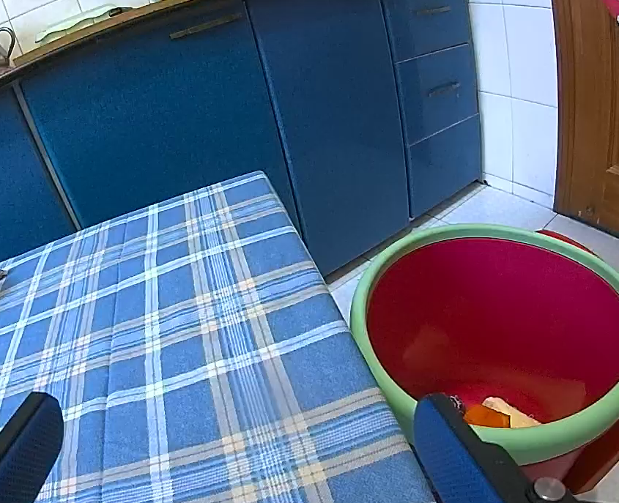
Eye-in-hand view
Input: Depth check: which is nearer the camera, the surface at (x=328, y=279) or the surface at (x=160, y=438)? Format: JSON
Output: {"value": "surface at (x=160, y=438)"}
Input: What's the z-distance of the surface at (x=537, y=366) from the camera, in centimetres? A rough figure will do. Format: JSON
Output: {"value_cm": 45}
Input: the surface at (x=144, y=135) vs the surface at (x=335, y=93), which is further away
Format: JSON
Output: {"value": "surface at (x=335, y=93)"}
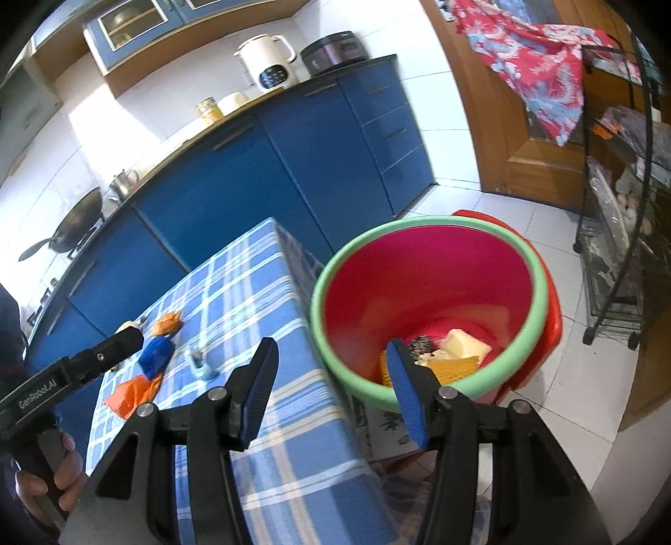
Input: Depth check: which is nearer the camera, the surface at (x=204, y=337) or the surface at (x=319, y=111)? Format: JSON
Output: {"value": "surface at (x=204, y=337)"}
Input: What's the z-distance of the surface at (x=368, y=118) from the camera, in centimetres? A rough figure will do. Format: JSON
Output: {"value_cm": 94}
Input: the surface at (x=146, y=357) vs the surface at (x=136, y=225), which is further away
Format: JSON
Output: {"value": "surface at (x=136, y=225)"}
